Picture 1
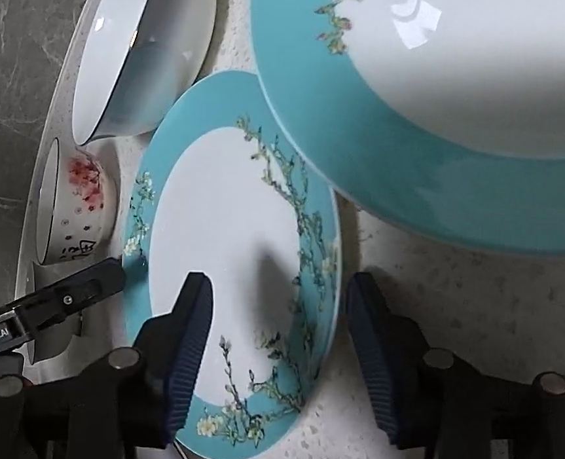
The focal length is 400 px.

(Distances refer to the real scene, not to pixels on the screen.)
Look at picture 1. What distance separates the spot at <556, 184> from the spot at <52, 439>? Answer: About 12.2 centimeters
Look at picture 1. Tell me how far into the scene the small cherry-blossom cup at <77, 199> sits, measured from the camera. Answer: About 28.4 centimeters
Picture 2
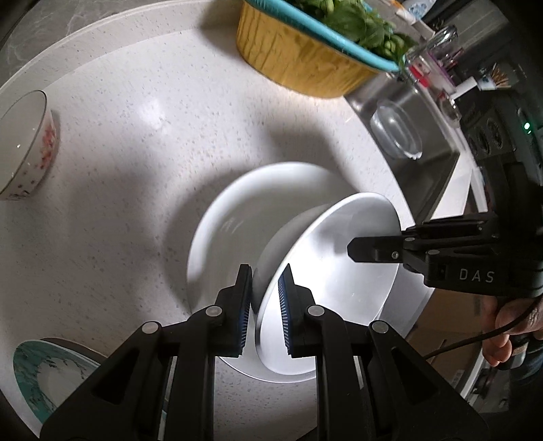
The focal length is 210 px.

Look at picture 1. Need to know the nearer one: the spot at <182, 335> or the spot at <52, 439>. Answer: The spot at <52, 439>
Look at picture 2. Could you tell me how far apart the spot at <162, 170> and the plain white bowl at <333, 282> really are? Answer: About 17.1 centimeters
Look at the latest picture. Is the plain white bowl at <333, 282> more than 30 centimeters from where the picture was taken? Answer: No
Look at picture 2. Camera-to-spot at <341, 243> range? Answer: About 16.5 centimeters
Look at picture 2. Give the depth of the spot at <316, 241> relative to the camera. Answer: About 16.2 centimeters
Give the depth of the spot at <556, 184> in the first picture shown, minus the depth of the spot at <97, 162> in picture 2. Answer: -5.4 centimeters
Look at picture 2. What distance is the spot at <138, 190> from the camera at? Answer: About 14.7 centimeters
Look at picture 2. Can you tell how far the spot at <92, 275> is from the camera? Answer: About 12.7 centimeters
